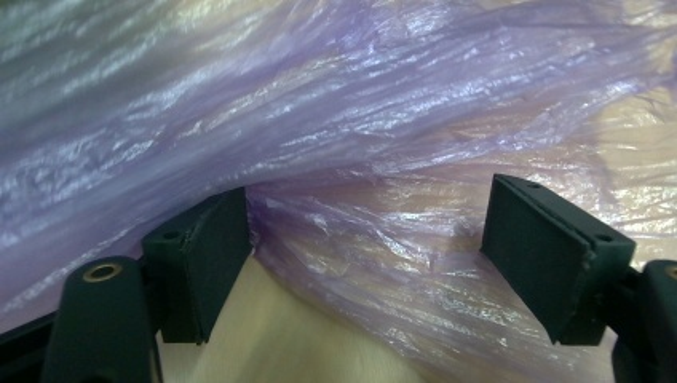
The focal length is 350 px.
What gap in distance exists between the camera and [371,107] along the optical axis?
115 mm

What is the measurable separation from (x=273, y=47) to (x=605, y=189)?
0.406 feet

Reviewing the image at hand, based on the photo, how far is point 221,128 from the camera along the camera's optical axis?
0.338ft

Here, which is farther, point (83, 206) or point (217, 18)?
point (217, 18)

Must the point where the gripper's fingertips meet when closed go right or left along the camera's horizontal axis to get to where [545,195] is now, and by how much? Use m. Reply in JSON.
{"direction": "right", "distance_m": 0.040}

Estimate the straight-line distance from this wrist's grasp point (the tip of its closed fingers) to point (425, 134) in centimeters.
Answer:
2.8

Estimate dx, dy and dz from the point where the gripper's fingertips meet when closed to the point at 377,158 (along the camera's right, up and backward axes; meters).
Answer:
(0.002, 0.012, 0.004)

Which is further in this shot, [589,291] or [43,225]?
[43,225]

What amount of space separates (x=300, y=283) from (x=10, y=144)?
0.301ft

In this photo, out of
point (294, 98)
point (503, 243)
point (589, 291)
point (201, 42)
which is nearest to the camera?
point (589, 291)

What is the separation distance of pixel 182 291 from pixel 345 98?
0.255 ft

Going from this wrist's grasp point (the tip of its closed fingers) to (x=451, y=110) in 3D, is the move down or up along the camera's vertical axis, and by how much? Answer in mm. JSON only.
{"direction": "up", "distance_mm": 29}

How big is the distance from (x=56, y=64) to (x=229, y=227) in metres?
0.089

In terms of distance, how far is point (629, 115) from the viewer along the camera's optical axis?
122mm

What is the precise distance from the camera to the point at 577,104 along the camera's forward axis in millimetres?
123

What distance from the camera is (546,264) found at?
0.074 m

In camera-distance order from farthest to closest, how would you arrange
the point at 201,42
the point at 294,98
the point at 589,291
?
the point at 201,42, the point at 294,98, the point at 589,291

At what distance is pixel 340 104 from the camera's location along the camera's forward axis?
11.5cm

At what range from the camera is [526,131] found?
117 millimetres

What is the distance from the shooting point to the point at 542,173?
4.38 inches

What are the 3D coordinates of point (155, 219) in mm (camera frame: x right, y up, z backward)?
(-50, -8, -94)

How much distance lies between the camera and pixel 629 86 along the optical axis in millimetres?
129

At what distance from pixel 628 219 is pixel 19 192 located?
172 mm

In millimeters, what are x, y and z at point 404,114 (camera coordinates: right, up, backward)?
(22, 26, -115)

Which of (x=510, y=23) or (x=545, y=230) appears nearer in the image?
(x=545, y=230)

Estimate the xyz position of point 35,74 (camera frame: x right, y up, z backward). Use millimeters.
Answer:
(-99, 38, -113)

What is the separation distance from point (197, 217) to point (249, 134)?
0.034 metres
